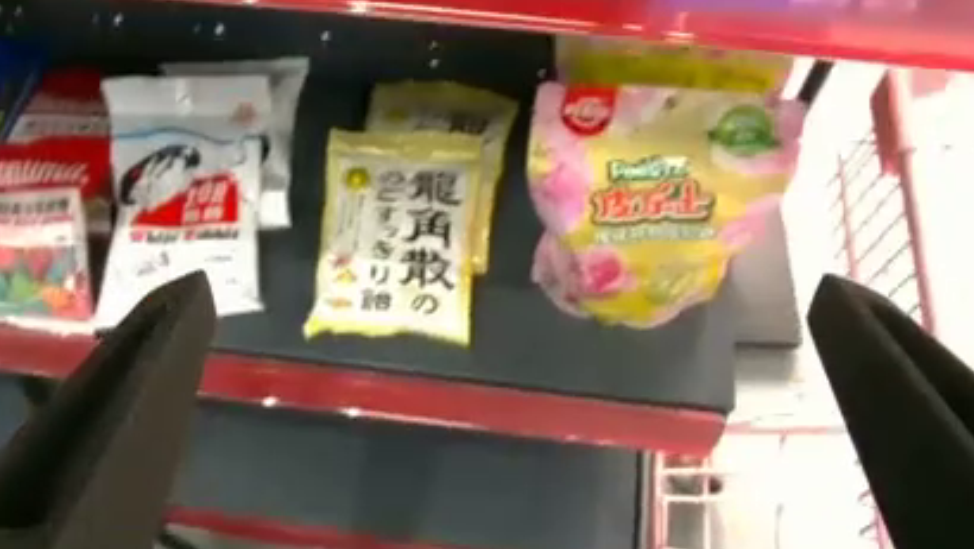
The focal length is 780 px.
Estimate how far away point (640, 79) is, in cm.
55.5
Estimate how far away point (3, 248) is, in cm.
63.6
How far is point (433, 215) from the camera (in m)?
0.668
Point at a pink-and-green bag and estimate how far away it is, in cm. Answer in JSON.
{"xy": [678, 198], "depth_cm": 53.9}
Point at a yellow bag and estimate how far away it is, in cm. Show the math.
Pixel: (402, 219)
Opposite edges: (387, 334), (400, 135)
Span in the image = sqrt((400 - 387)**2 + (334 - 135)**2) = 199 px
Physical span ~ 17.4 cm
Depth = focal length * physical span / span in the image = 780 * 17.4 / 199 = 68.2 cm
